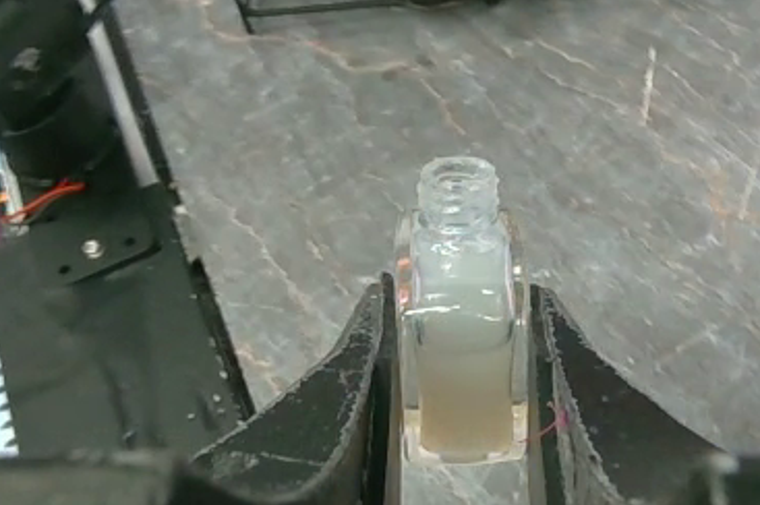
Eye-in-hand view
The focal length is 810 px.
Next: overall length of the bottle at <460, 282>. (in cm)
5.0 centimeters.
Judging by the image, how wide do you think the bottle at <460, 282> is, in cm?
1.9 centimeters.
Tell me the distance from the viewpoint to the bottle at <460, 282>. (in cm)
12.3 centimeters.
